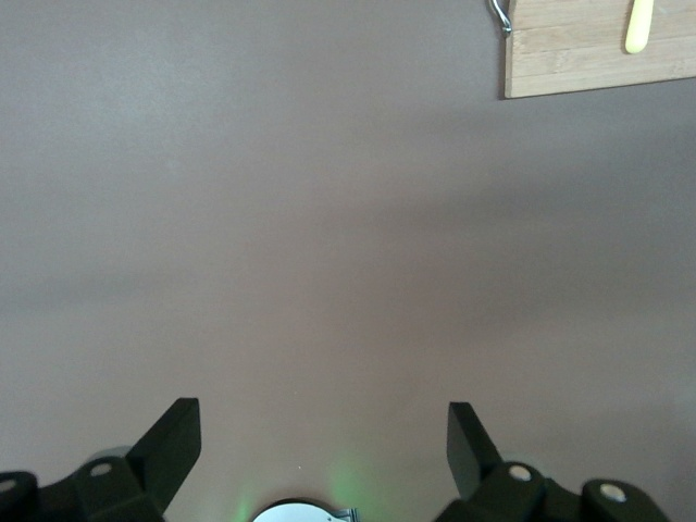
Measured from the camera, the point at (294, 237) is 50.2 centimeters away.
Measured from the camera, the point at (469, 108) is 46.6 centimeters away.
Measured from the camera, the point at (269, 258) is 50.9 centimeters away.
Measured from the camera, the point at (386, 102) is 45.7 centimeters away.
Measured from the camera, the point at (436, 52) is 44.3 centimeters away.
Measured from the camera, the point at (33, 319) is 51.0 centimeters away.
